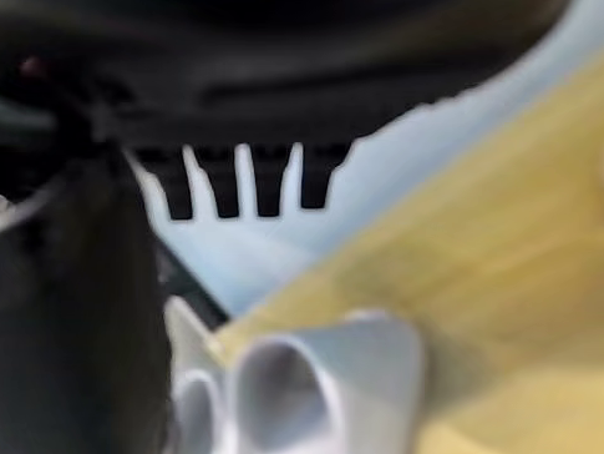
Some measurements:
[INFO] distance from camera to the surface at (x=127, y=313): 7.2 cm
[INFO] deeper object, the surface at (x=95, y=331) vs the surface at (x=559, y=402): The surface at (x=559, y=402)
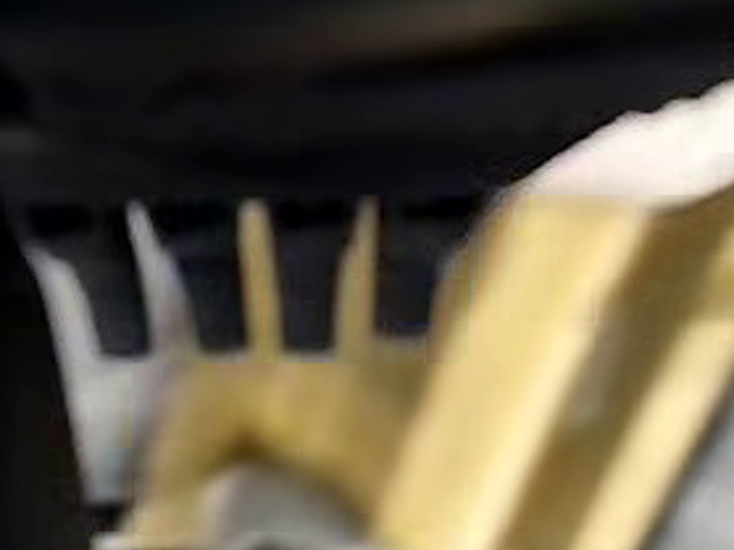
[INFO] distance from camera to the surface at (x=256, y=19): 5.2 cm
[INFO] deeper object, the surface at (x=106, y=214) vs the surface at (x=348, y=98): The surface at (x=106, y=214)
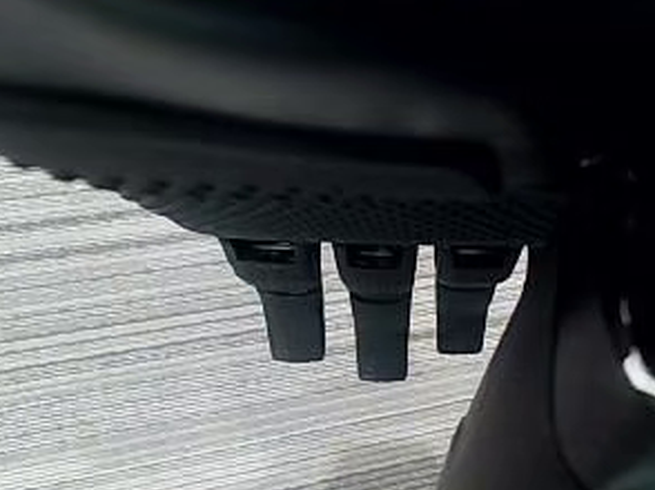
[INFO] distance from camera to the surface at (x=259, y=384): 58.6 cm
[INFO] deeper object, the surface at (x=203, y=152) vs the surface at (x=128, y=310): The surface at (x=128, y=310)
